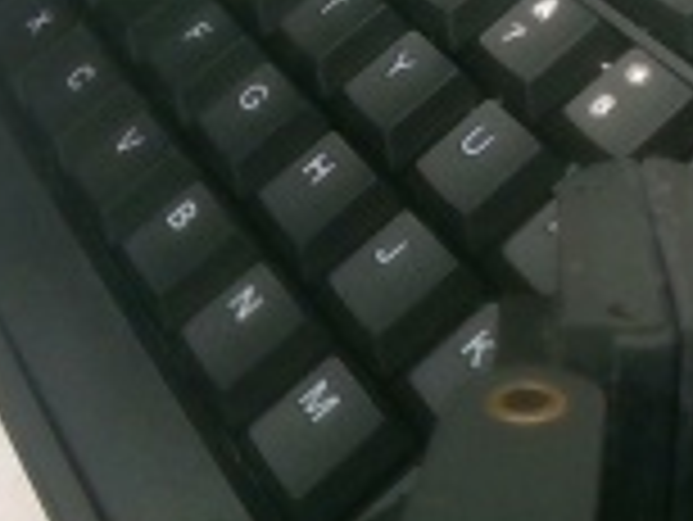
How far is the spot at pixel 301,29 from where the picture was taken in centimeters? Number only. 15.2
What's the depth of the spot at pixel 355,133 in this frame in centimeters? Number only. 14.3
how far away is the spot at pixel 464,15 from the camera in this shot
Answer in centimeters. Number only. 14.1
how far apart the spot at pixel 43,210 and the spot at pixel 618,382
Answer in centimeters. Number only. 11.1
distance camera the spot at pixel 618,382
Answer in centimeters. Number only. 7.3
